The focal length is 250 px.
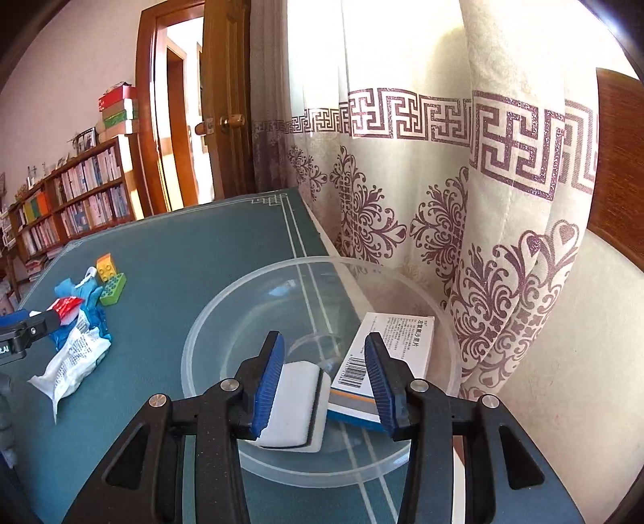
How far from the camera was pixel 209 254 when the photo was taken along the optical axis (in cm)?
36.7

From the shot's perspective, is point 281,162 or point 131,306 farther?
point 281,162

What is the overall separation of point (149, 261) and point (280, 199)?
12.45 inches

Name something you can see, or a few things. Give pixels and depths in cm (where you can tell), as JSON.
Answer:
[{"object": "clear plastic bowl", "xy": [209, 323]}, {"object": "white sponge block", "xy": [298, 402], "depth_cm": 13.5}, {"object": "patterned curtain", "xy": [403, 201], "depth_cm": 22.8}]

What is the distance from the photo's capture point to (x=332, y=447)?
143 mm

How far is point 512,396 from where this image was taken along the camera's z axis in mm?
162

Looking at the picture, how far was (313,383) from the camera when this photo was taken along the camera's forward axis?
0.482 ft

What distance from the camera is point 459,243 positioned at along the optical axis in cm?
23.3

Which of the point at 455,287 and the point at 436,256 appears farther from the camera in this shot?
the point at 436,256

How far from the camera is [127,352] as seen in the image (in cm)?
20.5

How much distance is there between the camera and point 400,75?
16.5 cm

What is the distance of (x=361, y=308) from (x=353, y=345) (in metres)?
0.071

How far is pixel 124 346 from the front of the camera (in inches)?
8.33

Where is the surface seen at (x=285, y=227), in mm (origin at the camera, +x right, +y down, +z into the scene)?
(-63, -81, 428)

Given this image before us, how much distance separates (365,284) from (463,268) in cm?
12.6

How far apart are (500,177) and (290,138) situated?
90.1 cm

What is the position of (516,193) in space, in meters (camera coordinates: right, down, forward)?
(0.107, -0.044, 0.101)

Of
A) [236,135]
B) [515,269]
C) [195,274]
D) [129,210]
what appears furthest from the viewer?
[129,210]
